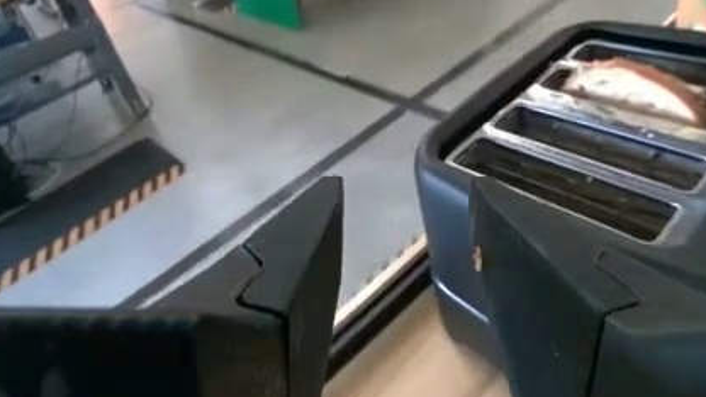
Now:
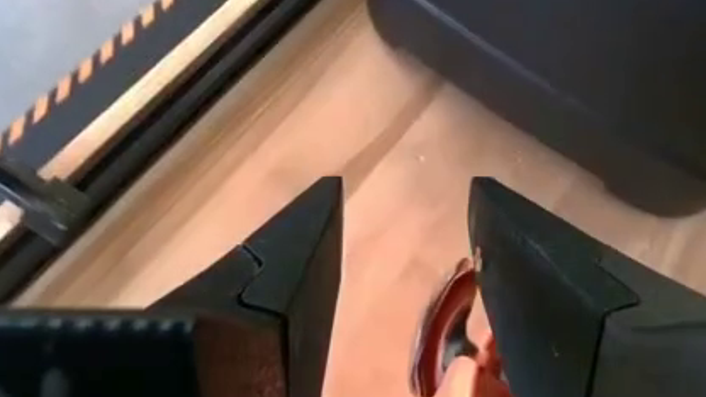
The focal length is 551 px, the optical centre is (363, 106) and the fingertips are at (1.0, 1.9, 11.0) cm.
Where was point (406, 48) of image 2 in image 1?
[466, 344]
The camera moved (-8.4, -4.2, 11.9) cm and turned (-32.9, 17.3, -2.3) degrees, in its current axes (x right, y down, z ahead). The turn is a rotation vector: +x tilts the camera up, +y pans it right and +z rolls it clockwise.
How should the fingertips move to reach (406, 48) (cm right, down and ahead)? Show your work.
In image 1: (466, 344)
Lens distortion: small
Corrected for the turn = (466, 344) rotated by (32.9, -17.3, 2.3) degrees = (290, 11)
Parallax in x = 290 - 406 = -116 px
Pixels from centre = 290 - 363 = -73 px
Depth = (focal length · move right - pixels from centre · move ahead) / parallax = (551 · (-8.4) - (-73) · 11.9) / (-116) = (-4628.4 - (-868.7)) / (-116) = -3759.7 / (-116) = 32.4 cm
Right of the camera = (x - centre x) · depth / focal length = (406 - 363) · 32.4 / 551 = 2.5 cm
Down from the camera = (y - centre y) · depth / focal length = (48 - 106) · 32.4 / 551 = -3.4 cm
From the fingertips = (right, down, depth) - fingertips = (2.5, -3.4, 32.4) - (1.0, 1.9, 11.0) = (1.5, -5.3, 21.4) cm
Between the fingers? no
